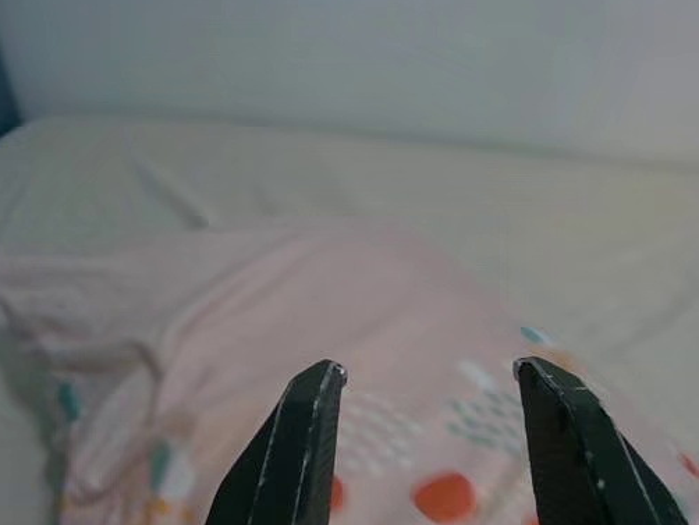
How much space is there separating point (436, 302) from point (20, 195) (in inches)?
23.27

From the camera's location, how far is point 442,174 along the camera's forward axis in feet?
2.719

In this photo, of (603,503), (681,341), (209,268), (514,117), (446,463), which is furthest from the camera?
(514,117)

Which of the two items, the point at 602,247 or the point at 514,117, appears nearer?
the point at 602,247

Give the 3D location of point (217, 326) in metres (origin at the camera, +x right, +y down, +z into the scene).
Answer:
(-0.081, 0.040, 0.356)

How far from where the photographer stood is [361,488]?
268 millimetres

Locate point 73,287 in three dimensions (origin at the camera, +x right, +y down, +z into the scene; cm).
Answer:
(-20.1, 1.9, 42.9)

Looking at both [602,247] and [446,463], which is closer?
[446,463]

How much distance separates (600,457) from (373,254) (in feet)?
1.189

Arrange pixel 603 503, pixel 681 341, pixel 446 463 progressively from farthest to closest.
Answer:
pixel 681 341 > pixel 446 463 > pixel 603 503

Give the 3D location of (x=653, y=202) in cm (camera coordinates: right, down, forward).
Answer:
(46.0, -9.1, 82.7)

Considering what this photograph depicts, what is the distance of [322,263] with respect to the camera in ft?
1.364

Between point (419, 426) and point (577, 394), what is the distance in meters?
0.218

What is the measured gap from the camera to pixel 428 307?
1.265ft

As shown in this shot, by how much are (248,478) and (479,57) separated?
86.1 centimetres

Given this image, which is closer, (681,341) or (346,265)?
(346,265)

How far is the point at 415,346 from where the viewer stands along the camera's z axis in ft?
1.144

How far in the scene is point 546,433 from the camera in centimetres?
9.3

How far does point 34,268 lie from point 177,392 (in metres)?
0.190

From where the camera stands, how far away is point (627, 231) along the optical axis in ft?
2.526

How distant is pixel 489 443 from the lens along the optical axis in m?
0.288

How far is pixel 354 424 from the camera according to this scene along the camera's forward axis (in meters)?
0.298

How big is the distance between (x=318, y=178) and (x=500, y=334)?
473mm
